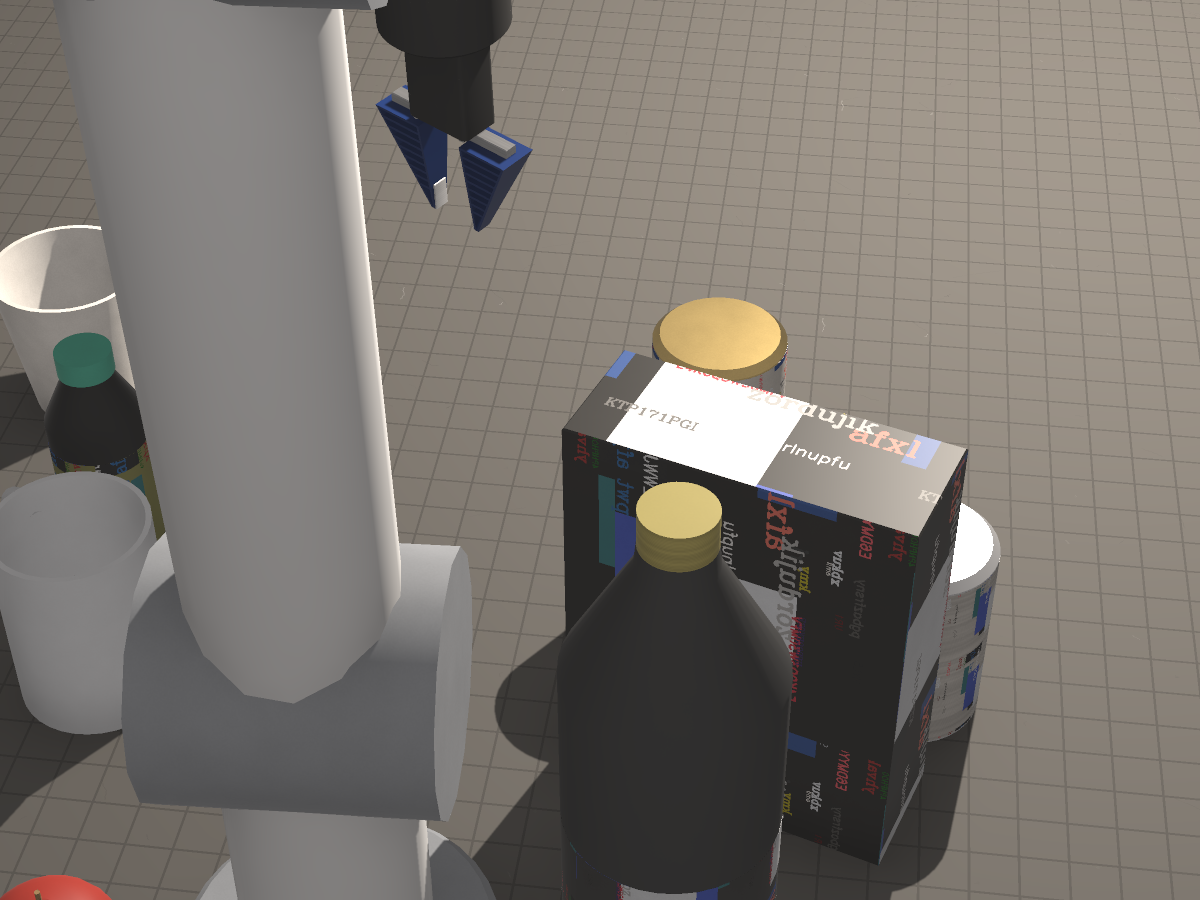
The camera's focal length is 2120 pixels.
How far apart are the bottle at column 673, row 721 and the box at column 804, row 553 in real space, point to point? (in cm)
18 centimeters
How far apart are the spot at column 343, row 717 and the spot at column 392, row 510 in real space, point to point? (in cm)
8 centimeters
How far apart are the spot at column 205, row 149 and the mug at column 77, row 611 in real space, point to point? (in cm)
46 centimeters
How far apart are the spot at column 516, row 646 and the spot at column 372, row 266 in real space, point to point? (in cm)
37 centimeters
